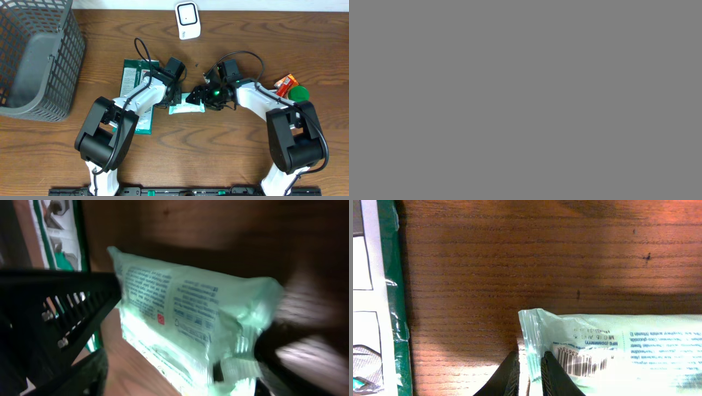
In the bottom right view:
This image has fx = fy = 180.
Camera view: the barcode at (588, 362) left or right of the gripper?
right

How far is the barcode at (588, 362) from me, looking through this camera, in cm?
9

